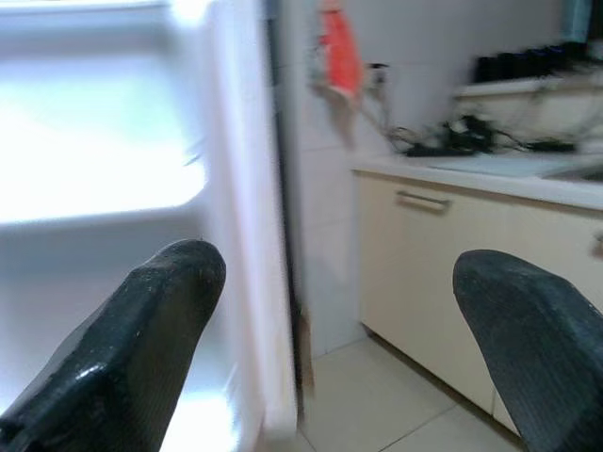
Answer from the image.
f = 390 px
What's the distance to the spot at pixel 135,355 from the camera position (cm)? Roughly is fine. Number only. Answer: 6
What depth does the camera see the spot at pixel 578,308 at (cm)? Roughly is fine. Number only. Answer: 7
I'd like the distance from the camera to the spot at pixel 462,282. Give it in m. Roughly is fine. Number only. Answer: 0.10
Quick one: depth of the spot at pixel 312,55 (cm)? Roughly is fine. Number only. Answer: 97
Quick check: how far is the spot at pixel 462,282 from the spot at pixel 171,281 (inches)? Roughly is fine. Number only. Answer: 3
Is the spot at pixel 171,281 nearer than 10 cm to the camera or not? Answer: Yes
